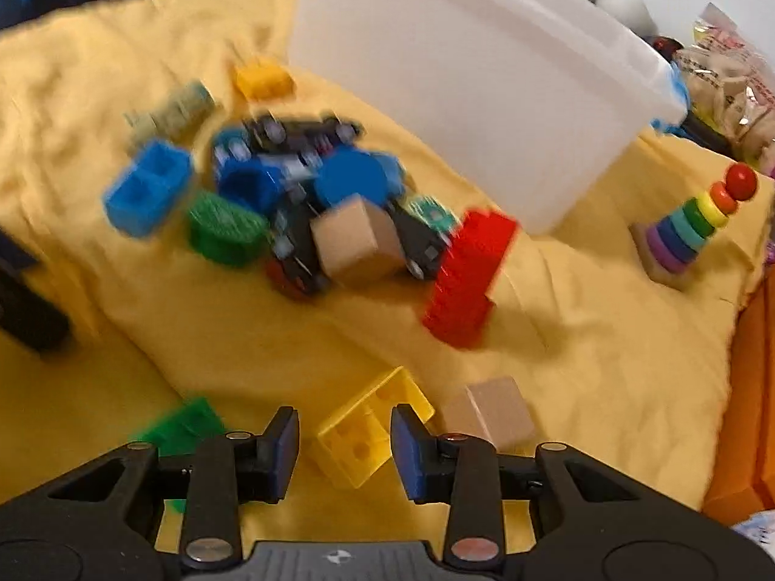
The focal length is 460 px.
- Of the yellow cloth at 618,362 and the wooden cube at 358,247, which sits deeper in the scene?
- the yellow cloth
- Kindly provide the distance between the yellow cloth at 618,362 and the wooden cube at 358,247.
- ~17 centimetres
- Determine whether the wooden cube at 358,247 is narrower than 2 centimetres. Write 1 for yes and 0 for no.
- 0
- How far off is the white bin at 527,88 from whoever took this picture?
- ~20 centimetres
